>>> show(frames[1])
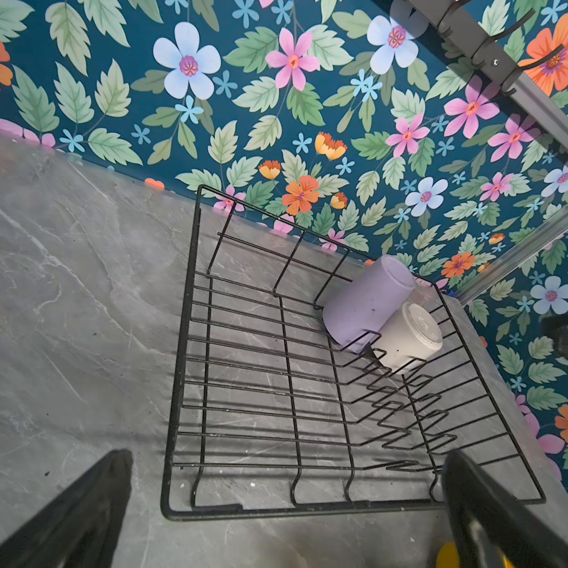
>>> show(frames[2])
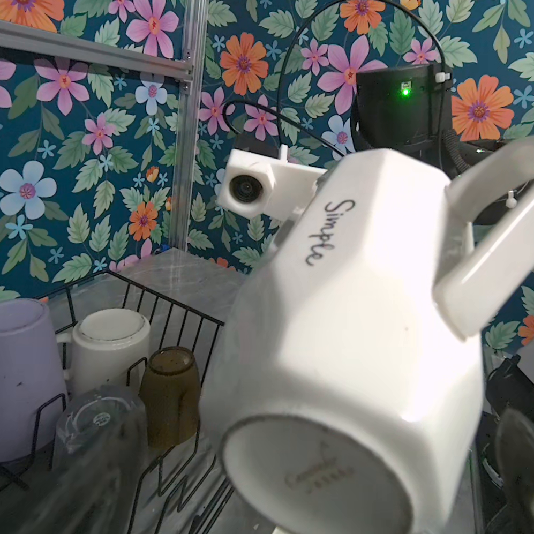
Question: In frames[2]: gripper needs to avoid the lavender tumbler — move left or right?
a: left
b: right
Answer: b

